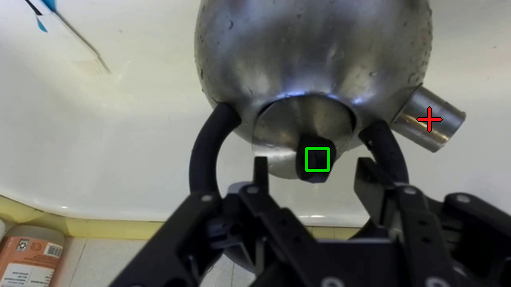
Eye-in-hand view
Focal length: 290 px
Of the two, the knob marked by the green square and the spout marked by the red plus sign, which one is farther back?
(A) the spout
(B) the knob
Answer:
(A) the spout
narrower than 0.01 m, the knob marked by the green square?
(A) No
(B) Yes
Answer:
(A) No
